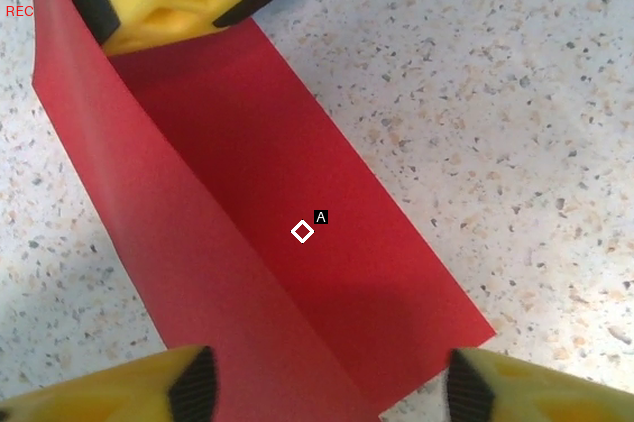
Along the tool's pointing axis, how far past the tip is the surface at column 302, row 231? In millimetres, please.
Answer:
62 mm
